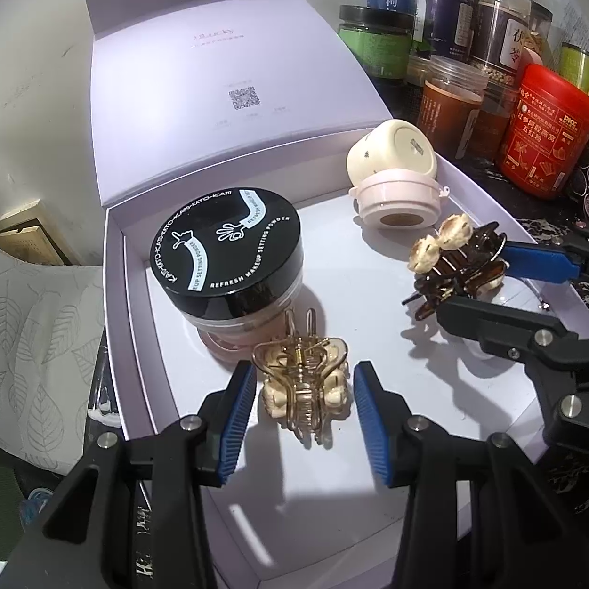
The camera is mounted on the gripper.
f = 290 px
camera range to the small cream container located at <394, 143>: 6 inches.
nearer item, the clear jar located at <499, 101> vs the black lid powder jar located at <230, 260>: The black lid powder jar.
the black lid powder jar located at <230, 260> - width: 2 inches.
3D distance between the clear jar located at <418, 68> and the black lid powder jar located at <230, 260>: 11 inches.
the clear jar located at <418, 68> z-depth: 9 inches.
